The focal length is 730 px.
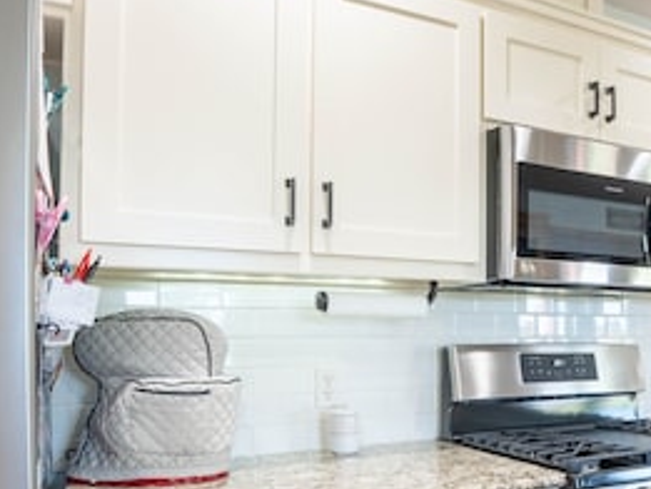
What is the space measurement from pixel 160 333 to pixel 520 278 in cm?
91

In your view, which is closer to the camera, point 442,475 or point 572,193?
point 442,475

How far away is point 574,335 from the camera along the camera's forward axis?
2.40 meters

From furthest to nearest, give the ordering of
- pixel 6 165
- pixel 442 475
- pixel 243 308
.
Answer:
pixel 243 308 → pixel 442 475 → pixel 6 165

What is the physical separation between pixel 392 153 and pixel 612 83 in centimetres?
80

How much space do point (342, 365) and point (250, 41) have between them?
870 millimetres

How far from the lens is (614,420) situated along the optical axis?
89.7 inches

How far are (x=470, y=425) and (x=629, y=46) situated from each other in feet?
4.24

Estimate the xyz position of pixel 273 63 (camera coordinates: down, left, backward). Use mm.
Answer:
(-411, 100, -1843)

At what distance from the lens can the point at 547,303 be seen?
7.81 feet

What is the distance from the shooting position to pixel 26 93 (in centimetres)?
115

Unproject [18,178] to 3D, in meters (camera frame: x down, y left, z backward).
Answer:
(-0.08, 0.39, -1.12)

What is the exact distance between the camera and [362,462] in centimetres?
182

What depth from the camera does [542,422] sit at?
85.4 inches

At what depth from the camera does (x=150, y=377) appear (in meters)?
1.68

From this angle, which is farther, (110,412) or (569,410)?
(569,410)

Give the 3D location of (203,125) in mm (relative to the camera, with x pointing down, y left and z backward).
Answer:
(-253, 250, -1779)

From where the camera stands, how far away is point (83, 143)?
67.2 inches

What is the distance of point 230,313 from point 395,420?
56 cm

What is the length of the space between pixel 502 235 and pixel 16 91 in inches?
48.0

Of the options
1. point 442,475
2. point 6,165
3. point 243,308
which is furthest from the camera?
point 243,308

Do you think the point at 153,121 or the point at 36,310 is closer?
the point at 36,310

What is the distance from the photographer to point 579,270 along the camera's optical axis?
2012 mm
